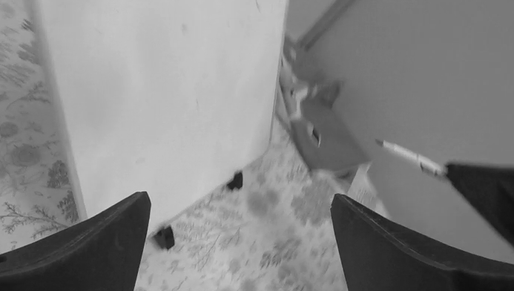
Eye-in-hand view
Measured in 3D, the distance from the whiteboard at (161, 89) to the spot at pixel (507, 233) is 32.0 cm.
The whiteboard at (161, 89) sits 31.5 cm from the camera.
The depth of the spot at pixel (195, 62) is 34.4 cm.
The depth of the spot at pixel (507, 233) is 24.7 cm.
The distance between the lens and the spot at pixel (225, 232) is 46.8 cm.
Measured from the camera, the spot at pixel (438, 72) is 72.8 cm away.
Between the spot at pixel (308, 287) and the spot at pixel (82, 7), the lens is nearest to the spot at pixel (82, 7).
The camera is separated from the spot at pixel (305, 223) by 57.5 cm.
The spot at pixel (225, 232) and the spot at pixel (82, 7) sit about 34.1 cm from each other.
